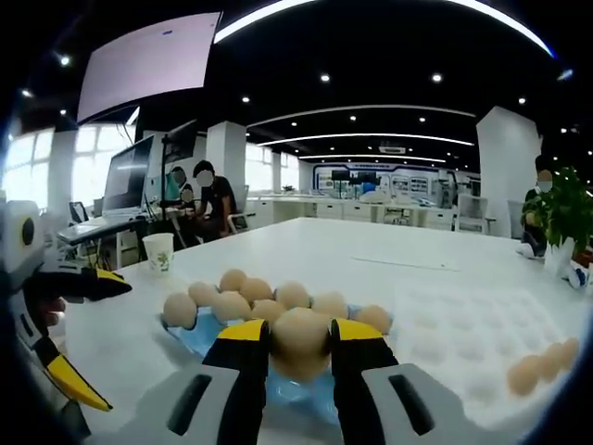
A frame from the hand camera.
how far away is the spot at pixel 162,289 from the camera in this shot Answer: Estimated at 280 mm.
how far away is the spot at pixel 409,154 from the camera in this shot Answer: Estimated at 4996 mm.
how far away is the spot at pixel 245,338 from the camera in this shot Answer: Estimated at 77 mm.
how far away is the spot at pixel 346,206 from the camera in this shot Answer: Estimated at 2699 mm.
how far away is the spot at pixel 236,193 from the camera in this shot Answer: Estimated at 2190 mm.
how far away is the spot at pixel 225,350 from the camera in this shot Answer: Estimated at 66 mm.
